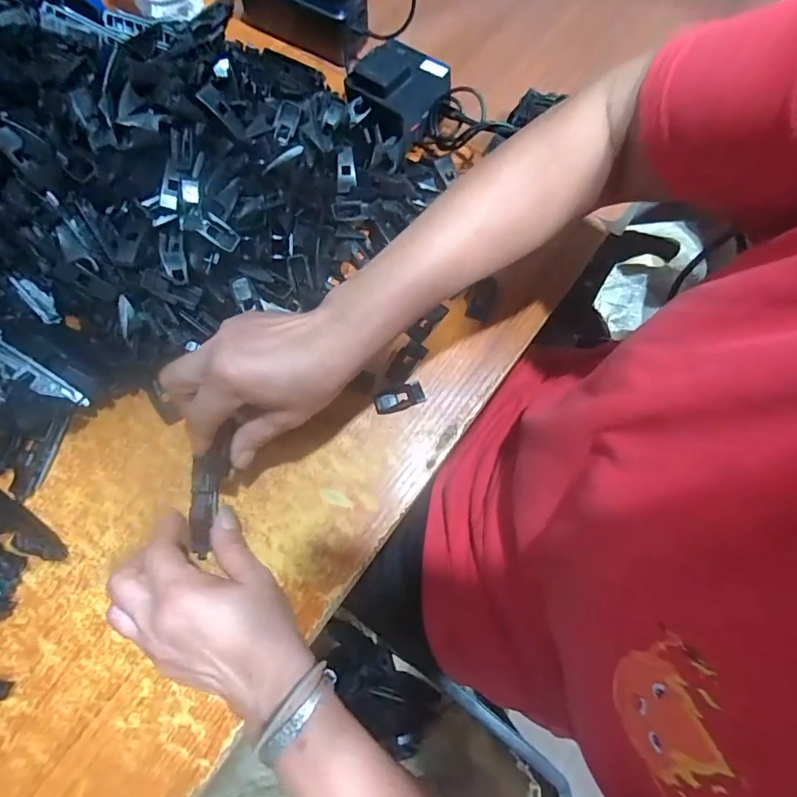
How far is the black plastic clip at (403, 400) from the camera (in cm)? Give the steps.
Edge pixels: (374, 406), (424, 392)
Real span ≈ 4.4 cm
Apparent span = sqrt((424 - 374)^2 + (406 - 392)^2) = 52 px
Focal length ≈ 460 px
Distance from the camera = focal length * real span / apparent span = 460 * 4.4 / 52 = 38.9 cm
